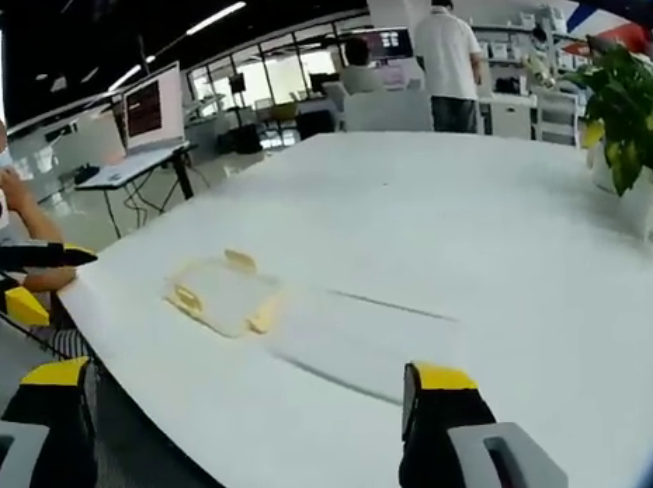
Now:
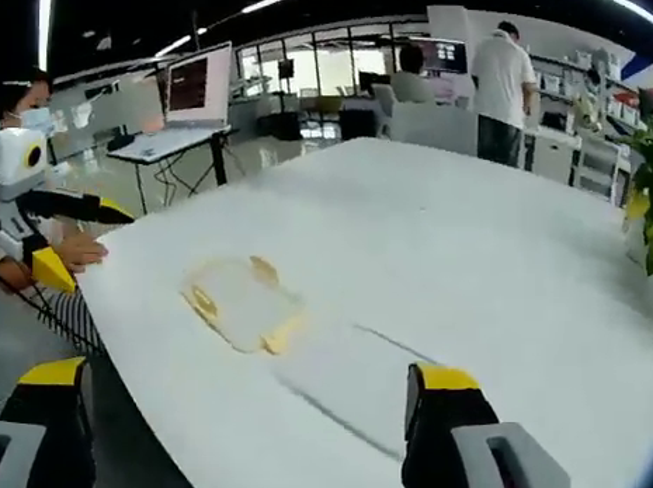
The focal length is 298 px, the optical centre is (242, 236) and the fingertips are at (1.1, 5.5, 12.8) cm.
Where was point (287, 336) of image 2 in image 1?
[271, 314]
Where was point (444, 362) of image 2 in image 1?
[432, 312]
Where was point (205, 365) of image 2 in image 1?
[197, 354]
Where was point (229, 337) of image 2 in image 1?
[215, 326]
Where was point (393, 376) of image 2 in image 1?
[382, 332]
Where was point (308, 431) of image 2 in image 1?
[306, 395]
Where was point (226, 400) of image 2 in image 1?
[222, 382]
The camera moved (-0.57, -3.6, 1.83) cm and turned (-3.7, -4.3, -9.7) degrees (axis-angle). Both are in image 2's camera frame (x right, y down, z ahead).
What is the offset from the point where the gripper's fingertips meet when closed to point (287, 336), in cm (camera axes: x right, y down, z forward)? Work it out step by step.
Same point in image 1: (271, 314)
Lens distortion: too large to triangulate
Depth ~ 31.4 cm
Right of the camera ~ 5.0 cm
Down from the camera ~ 11.1 cm
Offset = (right, down, depth) - fingertips = (5.0, 11.1, 31.4) - (1.1, 5.5, 12.8) = (3.9, 5.6, 18.6) cm
Between the fingers? no
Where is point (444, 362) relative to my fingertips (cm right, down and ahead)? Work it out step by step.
Same point in image 1: (432, 312)
Lens distortion: too large to triangulate
Depth ~ 23.4 cm
Right of the camera ~ 20.7 cm
Down from the camera ~ 13.0 cm
Offset = (right, down, depth) - fingertips = (20.7, 13.0, 23.4) - (1.1, 5.5, 12.8) = (19.6, 7.5, 10.6) cm
Between the fingers? no
